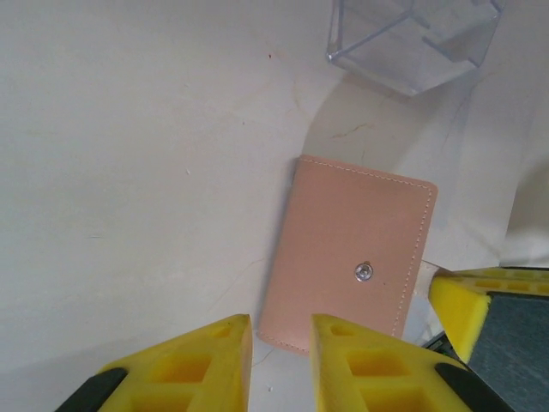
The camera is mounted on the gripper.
farther one between the spot at pixel <426, 205> and the spot at pixel <358, 87> - the spot at pixel <358, 87>
lens-to-spot at pixel <443, 193> distance - 0.339 m
the spot at pixel <364, 64> observed depth - 0.213 m
estimated depth of the spot at pixel <324, 51> - 0.188 m
depth of the spot at pixel <170, 59> - 0.132 m
distance from camera to the spot at pixel <207, 375> - 0.062 m
